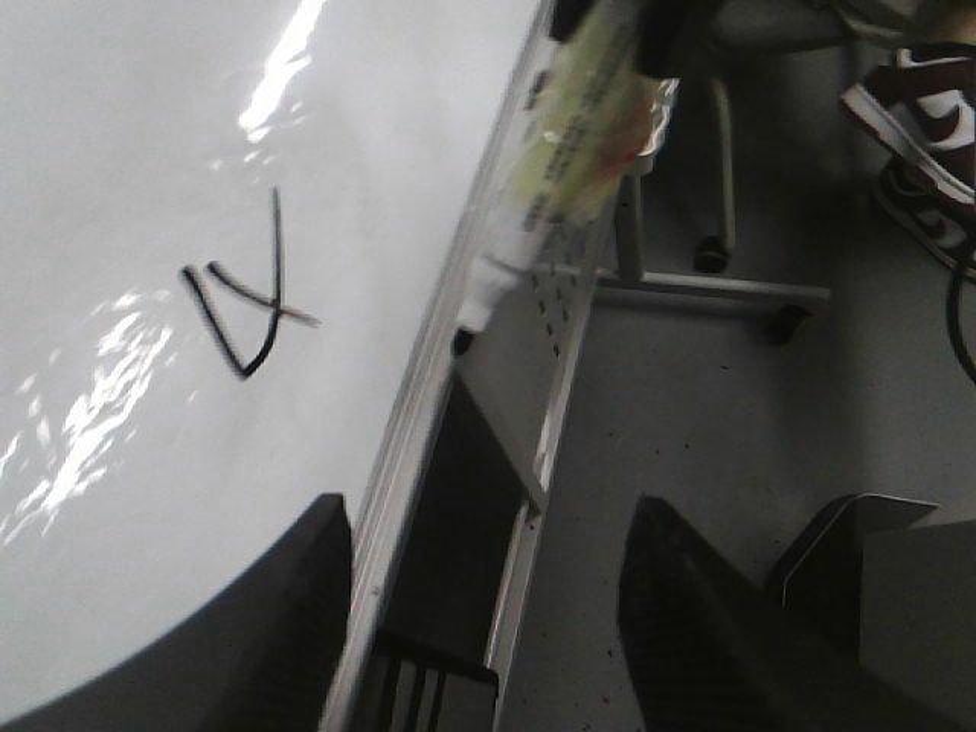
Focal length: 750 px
### The whiteboard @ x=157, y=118 is on the left or the right of the end effector?
left

### What is the forward (approach-axis) distance from the jaw tips to the whiteboard?
18.0 cm

